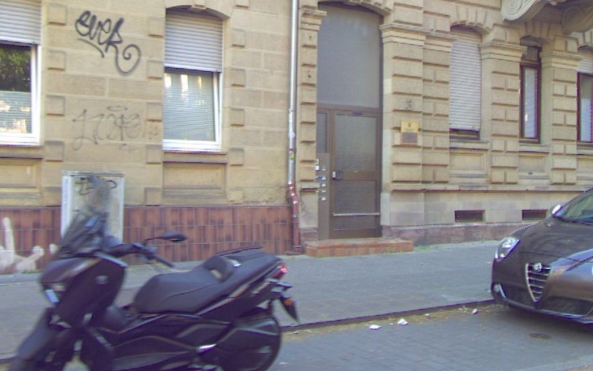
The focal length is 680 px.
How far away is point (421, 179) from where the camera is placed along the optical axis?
1235cm

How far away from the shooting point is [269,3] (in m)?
10.7

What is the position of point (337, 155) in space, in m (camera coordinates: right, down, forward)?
(0.65, -0.50, 11.69)

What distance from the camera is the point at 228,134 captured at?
1031 centimetres

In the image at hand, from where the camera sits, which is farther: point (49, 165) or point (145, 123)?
point (145, 123)

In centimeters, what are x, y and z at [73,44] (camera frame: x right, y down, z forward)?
(-302, -184, 880)

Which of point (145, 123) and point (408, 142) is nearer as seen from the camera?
point (145, 123)

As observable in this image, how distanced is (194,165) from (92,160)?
5.43ft

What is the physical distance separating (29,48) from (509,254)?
6490 mm

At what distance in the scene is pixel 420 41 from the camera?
12.7 m

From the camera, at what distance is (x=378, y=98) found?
12.1 meters

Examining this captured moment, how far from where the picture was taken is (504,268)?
7341 millimetres

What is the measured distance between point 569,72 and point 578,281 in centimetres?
956

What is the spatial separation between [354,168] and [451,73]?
3.13 metres

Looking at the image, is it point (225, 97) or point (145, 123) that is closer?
point (145, 123)

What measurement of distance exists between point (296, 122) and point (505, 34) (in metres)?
5.53

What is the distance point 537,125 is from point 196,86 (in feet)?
26.0

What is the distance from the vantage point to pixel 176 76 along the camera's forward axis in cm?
1022

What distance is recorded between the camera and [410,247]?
11447 mm

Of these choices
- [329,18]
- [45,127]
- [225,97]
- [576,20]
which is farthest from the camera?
[576,20]

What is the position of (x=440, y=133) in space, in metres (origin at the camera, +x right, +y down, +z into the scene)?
(2.59, -0.94, 12.95)

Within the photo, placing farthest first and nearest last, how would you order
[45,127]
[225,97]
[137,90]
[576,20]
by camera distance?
[576,20], [225,97], [137,90], [45,127]

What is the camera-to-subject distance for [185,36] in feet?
33.0
